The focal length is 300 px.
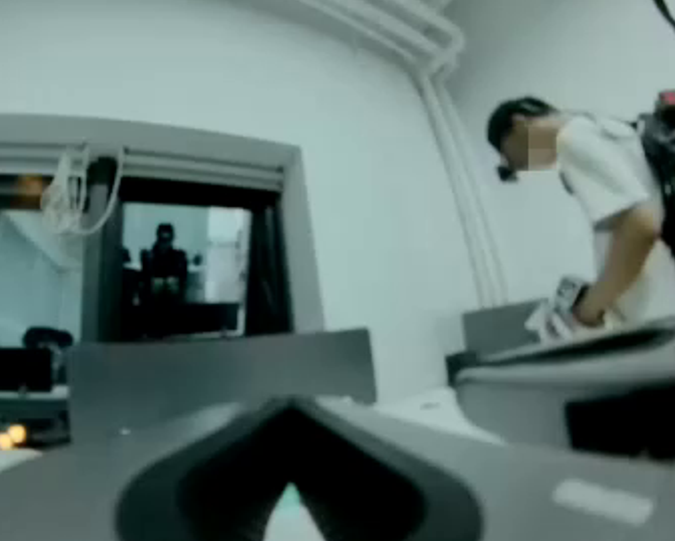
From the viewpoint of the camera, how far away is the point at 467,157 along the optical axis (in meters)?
1.897

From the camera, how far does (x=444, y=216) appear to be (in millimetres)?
1710

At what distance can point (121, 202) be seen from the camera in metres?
1.086

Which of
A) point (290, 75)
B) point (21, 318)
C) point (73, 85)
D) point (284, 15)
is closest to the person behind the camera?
point (73, 85)

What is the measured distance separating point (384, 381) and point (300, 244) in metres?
0.635

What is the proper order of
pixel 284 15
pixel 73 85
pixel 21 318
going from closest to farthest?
pixel 73 85 < pixel 21 318 < pixel 284 15

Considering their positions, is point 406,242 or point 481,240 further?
point 481,240

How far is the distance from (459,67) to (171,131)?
84.74 inches

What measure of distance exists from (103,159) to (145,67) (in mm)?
416

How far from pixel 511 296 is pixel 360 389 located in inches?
52.18

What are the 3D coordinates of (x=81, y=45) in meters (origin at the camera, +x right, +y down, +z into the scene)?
(-0.987, -0.903, 0.753)

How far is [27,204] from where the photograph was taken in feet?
2.936

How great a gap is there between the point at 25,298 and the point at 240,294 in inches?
40.03

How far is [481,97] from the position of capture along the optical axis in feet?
6.236

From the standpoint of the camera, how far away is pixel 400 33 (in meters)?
1.650

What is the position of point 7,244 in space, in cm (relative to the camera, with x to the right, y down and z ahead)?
(-141.4, -9.1, 84.8)

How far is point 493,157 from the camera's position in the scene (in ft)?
6.198

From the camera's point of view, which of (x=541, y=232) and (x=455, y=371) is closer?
(x=455, y=371)

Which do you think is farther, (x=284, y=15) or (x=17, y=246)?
(x=284, y=15)

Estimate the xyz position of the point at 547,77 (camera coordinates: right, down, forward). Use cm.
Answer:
(133.1, -113.6, 151.3)

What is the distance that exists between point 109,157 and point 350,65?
1.449m

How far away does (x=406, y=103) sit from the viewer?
72.17 inches

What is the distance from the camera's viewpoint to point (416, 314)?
1.361m
